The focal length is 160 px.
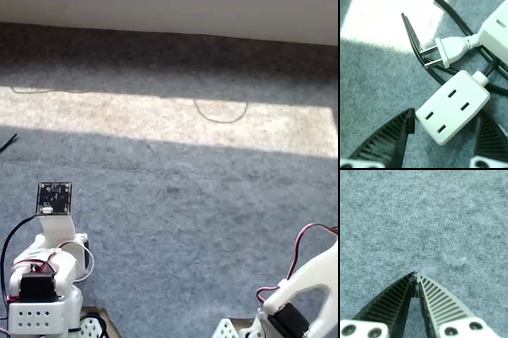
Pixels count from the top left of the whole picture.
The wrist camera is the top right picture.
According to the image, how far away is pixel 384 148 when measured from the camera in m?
0.087

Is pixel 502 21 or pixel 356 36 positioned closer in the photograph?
pixel 502 21

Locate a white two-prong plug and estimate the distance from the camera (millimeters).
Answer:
(455,48), 121 millimeters

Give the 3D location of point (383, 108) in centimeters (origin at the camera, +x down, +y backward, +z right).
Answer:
(2.2, -14.5, -3.7)

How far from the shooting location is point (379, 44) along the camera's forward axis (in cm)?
15.4

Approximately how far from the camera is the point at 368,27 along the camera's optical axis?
0.525 ft

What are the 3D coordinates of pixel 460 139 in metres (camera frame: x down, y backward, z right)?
(0.044, -0.124, 0.028)

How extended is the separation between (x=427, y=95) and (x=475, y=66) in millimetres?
46

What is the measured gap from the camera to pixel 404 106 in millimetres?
140

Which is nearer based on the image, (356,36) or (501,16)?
(501,16)

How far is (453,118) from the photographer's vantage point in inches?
4.19

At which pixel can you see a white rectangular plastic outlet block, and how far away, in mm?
[453, 103], 108 mm

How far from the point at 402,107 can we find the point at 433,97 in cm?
4.0

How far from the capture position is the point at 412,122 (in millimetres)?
111

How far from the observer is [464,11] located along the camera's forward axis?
5.26 inches

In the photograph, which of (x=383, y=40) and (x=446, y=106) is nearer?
(x=446, y=106)

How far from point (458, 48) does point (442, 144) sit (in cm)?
7.1

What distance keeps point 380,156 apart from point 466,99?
0.063m

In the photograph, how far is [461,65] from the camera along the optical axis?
0.425ft
